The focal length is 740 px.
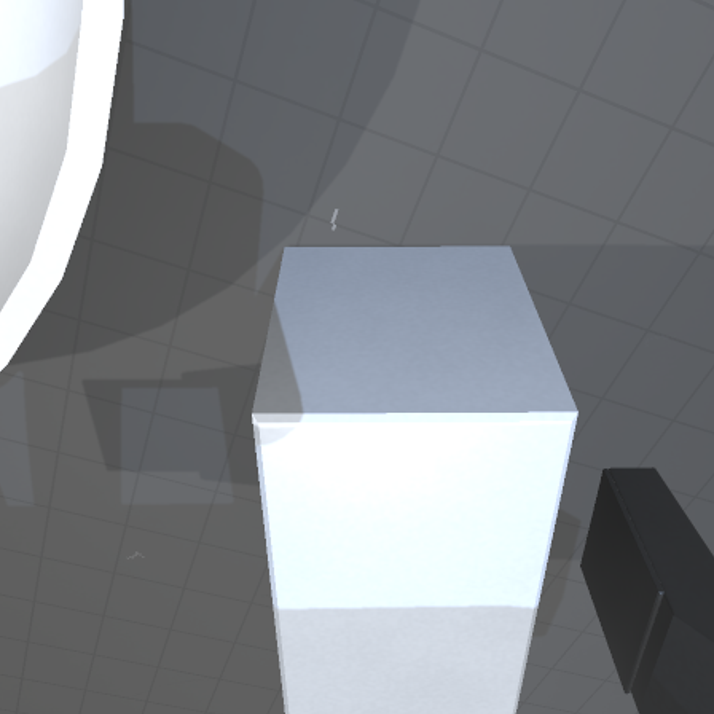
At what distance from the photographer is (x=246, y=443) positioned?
12.3cm

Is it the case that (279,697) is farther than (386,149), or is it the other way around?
(279,697)

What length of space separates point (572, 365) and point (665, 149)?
0.03 m

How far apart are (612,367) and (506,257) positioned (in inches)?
1.14

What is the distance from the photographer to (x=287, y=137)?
0.314ft

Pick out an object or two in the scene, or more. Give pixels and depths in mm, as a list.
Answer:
- block (407, 496): 75 mm

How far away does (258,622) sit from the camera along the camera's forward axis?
0.15 m

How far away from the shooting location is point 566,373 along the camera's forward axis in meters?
0.12

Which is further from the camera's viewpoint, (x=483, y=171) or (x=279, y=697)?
(x=279, y=697)

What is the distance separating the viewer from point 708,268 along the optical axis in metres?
0.10

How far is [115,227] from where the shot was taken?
10.2 centimetres

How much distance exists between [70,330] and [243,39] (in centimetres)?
5.0

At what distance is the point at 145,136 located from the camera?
3.77 inches

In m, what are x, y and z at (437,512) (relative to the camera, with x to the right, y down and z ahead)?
(0.008, 0.016, 0.076)

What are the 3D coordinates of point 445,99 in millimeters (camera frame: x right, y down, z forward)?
(11, -32, 93)

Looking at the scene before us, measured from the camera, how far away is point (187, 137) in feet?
0.31
